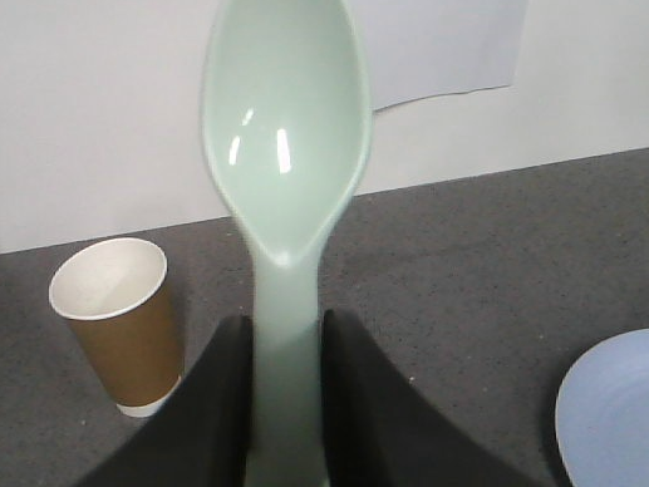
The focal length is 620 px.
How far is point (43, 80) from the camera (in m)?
0.621
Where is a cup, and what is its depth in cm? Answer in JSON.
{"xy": [109, 291], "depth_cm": 51.6}
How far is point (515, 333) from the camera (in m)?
0.544
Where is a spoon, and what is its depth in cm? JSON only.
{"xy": [288, 113], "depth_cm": 13.3}
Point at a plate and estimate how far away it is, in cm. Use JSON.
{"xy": [628, 398], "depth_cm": 46.4}
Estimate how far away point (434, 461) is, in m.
0.071
